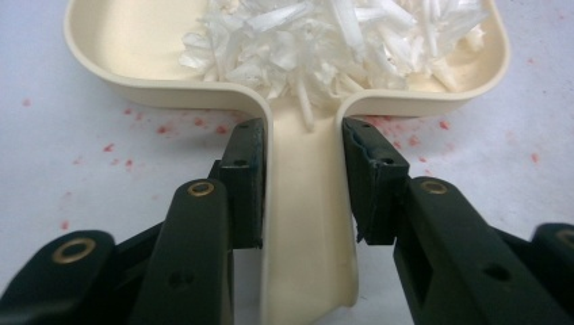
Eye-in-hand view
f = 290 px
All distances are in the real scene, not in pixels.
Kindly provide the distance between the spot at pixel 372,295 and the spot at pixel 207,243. 86 millimetres
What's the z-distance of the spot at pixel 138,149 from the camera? 123 millimetres
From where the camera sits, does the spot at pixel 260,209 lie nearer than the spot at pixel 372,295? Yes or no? yes
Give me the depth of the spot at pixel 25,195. 114 millimetres
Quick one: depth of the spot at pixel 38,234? 111 millimetres
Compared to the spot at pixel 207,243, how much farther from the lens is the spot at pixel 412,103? 50 millimetres
